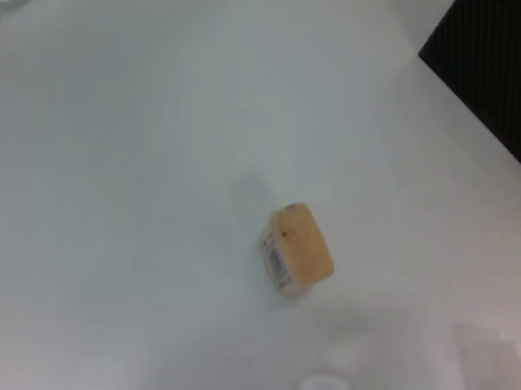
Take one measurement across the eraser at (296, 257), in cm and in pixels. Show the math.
Actual span ≈ 2.3 cm
Opposite edges: (277, 211), (310, 288)
Span in pixels = √((310 − 277)² + (288 − 211)²) = 84 px
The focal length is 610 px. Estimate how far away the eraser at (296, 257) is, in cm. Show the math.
Depth = focal length × actual span ÷ span in pixels = 610 × 2.3 ÷ 84 = 16.7 cm
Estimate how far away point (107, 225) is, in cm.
20.6
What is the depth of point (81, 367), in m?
0.19
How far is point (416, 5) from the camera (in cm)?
23.3
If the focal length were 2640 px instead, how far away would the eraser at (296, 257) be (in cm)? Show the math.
Depth = focal length × actual span ÷ span in pixels = 2640 × 2.3 ÷ 84 = 72.3 cm
